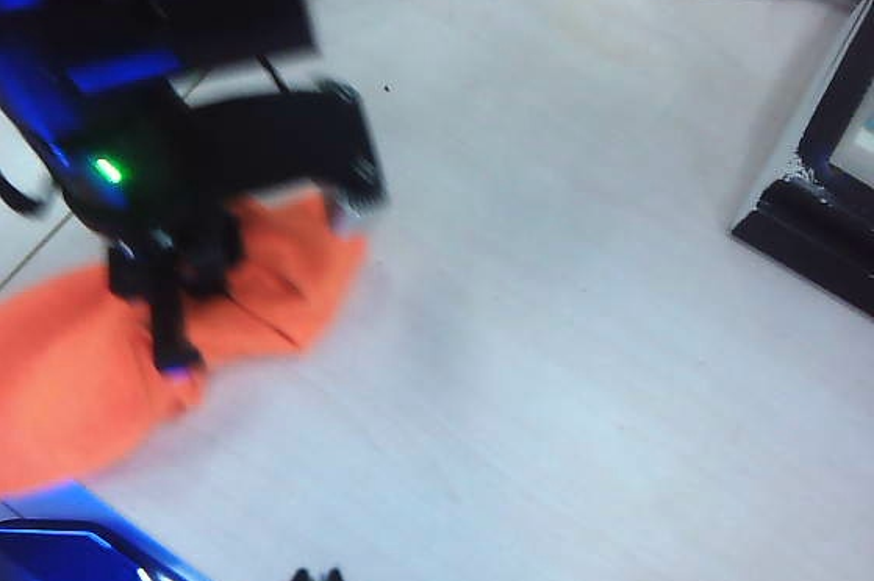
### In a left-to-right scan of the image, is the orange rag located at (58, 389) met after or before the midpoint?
Before.

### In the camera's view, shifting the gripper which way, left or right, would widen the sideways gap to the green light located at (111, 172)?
Right.

